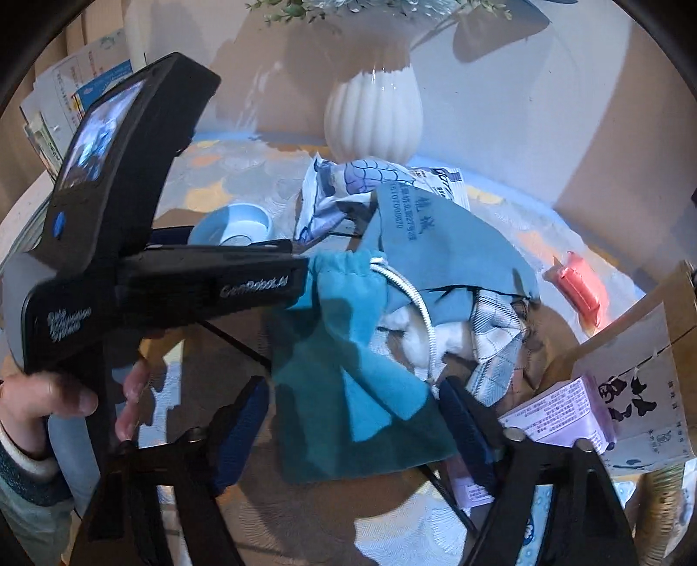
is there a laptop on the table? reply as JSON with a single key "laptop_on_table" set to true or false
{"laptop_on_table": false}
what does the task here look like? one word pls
Tidying
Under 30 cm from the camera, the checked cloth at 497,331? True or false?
True.
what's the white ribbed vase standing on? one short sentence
The white ribbed vase is standing on the table.
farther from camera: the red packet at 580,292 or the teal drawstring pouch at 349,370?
Probably the red packet.
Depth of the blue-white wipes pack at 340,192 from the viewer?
I'd estimate 16.4 cm.
